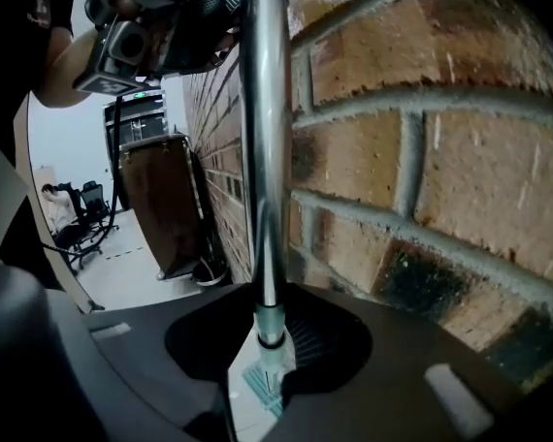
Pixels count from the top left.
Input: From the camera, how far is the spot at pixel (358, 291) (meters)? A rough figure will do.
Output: 0.10
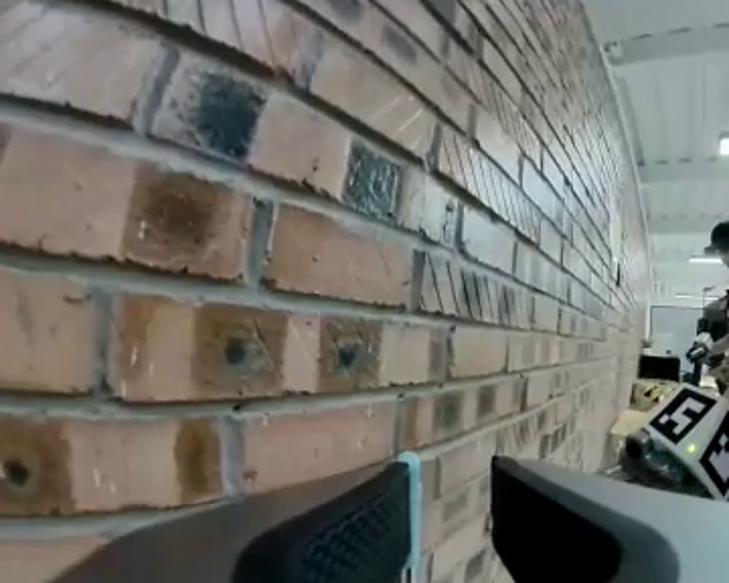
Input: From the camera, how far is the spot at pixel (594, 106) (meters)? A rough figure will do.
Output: 0.72
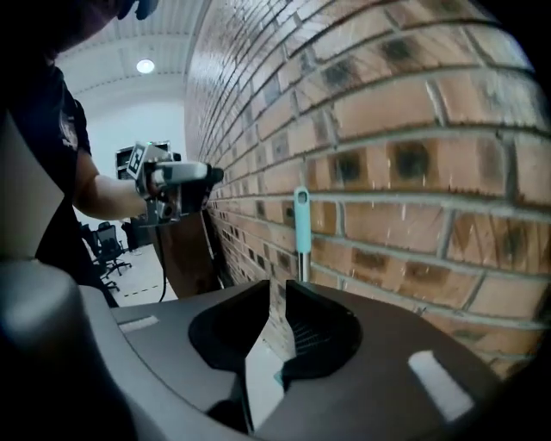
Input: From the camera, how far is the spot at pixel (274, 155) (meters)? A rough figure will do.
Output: 0.24
